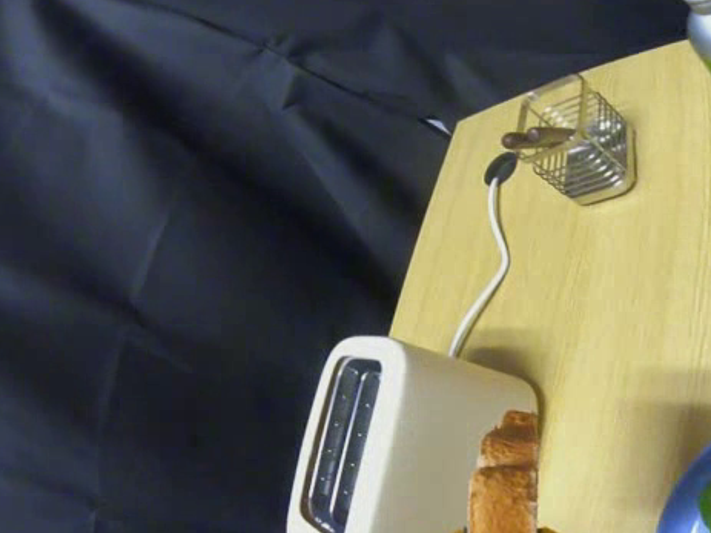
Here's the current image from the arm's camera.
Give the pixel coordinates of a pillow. Not in this picture.
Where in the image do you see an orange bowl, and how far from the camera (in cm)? Orange bowl not found.
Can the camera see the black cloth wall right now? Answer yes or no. Yes.
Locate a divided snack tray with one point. No divided snack tray in view.
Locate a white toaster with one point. column 384, row 466
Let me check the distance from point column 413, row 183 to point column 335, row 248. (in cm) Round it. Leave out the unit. 25
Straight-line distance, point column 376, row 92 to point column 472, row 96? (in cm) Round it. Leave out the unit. 19
